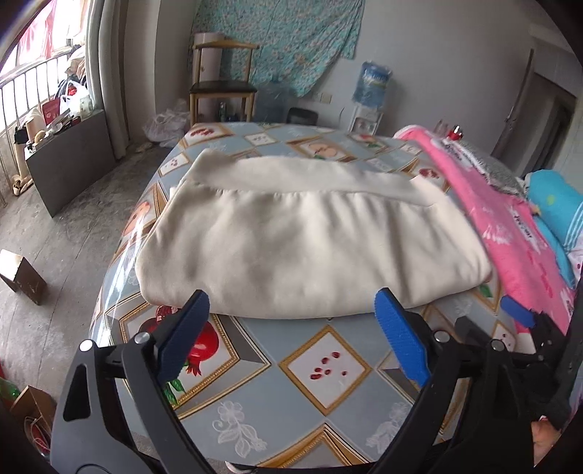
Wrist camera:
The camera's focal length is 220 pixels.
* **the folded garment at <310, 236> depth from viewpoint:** 26 centimeters.
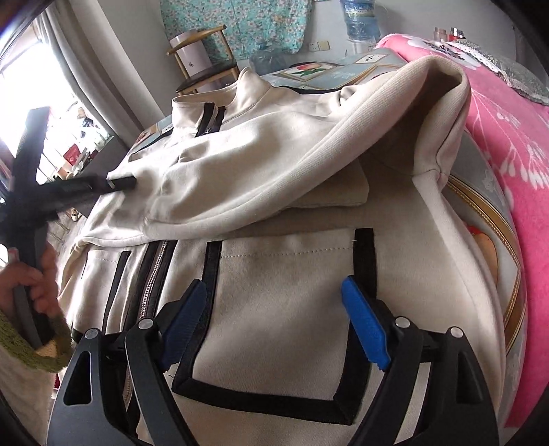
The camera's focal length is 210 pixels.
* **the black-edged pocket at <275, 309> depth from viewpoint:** 12 centimeters.
